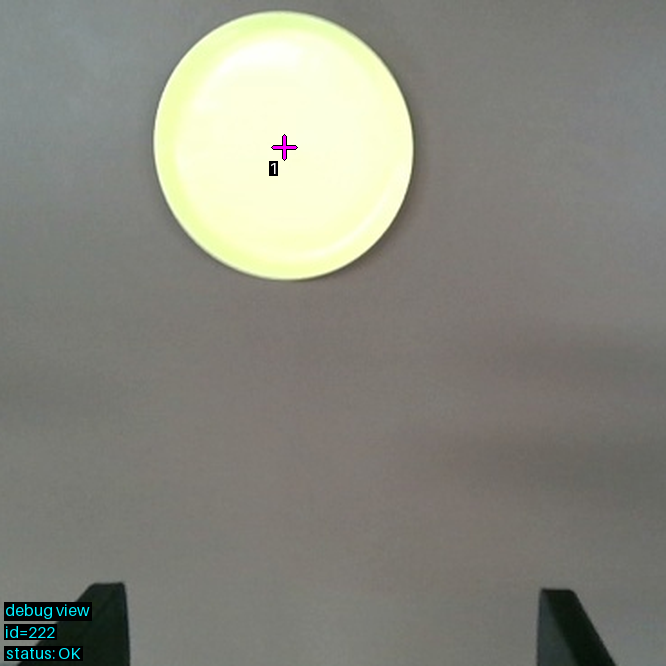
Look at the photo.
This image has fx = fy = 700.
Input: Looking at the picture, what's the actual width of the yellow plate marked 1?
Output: 18.8 centimeters.
